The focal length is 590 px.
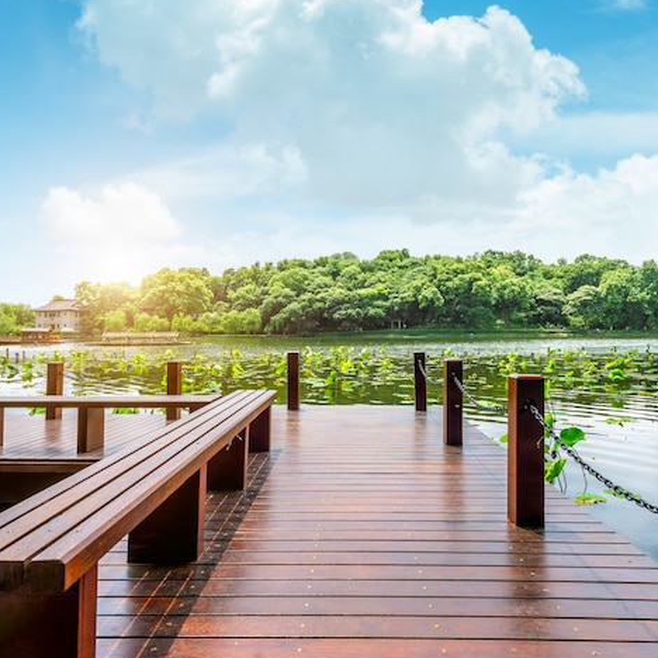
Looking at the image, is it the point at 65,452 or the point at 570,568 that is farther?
the point at 65,452

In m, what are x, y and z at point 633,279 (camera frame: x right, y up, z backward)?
(31.34, 5.12, -60.33)

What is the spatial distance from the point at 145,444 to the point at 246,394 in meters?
2.30

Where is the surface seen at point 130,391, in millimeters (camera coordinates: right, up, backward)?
(-4664, -1470, -13958)

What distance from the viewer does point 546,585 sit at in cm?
249

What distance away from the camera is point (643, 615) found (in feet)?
7.32

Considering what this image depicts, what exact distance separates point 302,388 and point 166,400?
9.27 meters

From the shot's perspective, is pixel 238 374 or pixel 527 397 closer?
pixel 527 397

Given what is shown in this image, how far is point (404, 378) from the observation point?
51.4 ft

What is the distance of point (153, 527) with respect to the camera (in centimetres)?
279

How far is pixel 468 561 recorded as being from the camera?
9.08 feet

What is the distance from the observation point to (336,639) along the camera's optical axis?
2056 mm

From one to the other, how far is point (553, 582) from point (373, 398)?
9.69m

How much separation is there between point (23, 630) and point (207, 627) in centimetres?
81

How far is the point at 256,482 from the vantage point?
4246mm

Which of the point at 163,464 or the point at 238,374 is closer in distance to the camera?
the point at 163,464

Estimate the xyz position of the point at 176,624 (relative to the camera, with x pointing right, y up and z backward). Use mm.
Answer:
(-551, -1070, -2160)

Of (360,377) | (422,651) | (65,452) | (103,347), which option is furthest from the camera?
(103,347)

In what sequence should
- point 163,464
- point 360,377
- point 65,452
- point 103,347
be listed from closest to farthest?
point 163,464
point 65,452
point 360,377
point 103,347

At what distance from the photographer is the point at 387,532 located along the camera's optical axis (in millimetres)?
3191

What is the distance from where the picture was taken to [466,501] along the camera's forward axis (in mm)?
3740

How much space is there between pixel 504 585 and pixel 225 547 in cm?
133

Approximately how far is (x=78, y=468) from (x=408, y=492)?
2.99 meters
